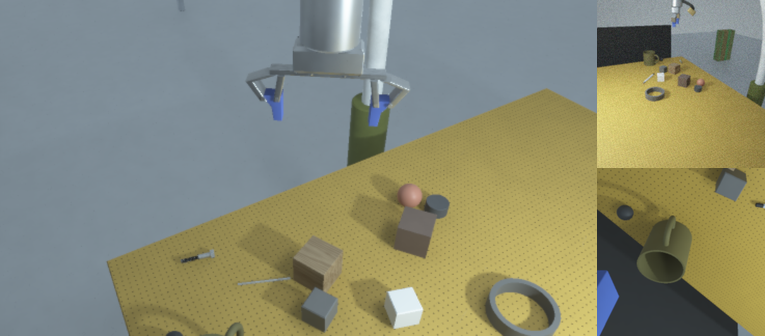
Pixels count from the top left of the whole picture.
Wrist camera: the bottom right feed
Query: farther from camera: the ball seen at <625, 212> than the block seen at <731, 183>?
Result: yes
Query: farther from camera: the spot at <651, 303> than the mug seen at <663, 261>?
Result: yes
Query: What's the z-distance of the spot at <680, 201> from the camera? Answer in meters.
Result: It's 0.395 m away.
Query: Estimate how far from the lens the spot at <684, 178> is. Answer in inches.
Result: It's roughly 14.3 in from the lens.
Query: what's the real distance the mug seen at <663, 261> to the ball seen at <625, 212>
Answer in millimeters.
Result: Roughly 118 mm in a straight line.
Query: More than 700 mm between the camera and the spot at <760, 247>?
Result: no
